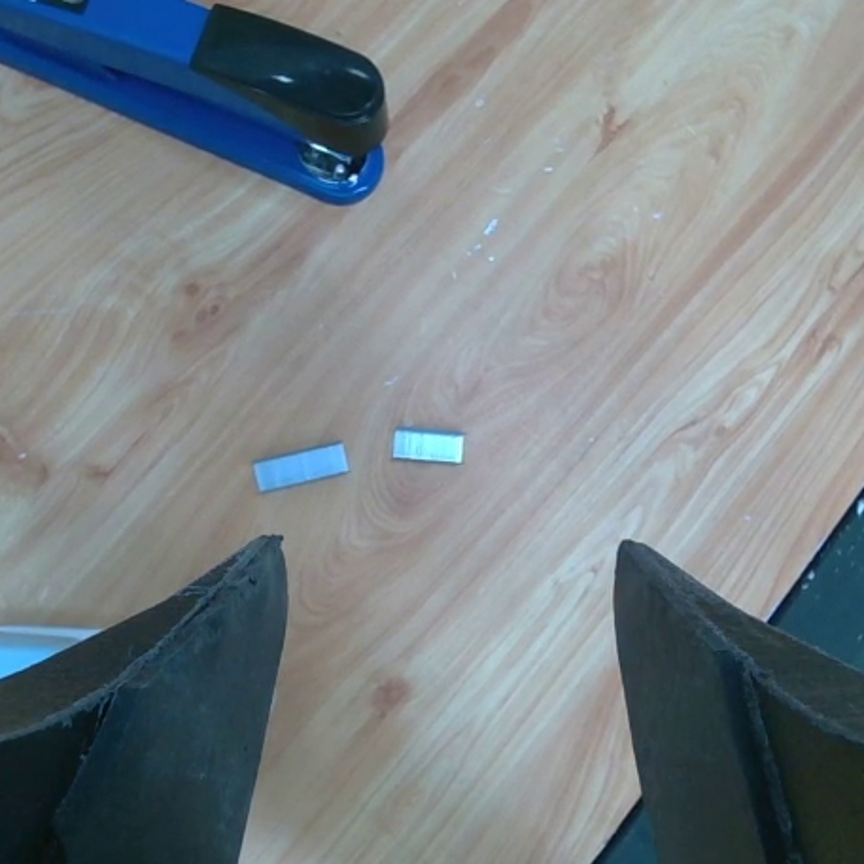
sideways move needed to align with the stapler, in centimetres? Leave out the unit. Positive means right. -7.4
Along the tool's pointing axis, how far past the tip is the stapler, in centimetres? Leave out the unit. 18.8
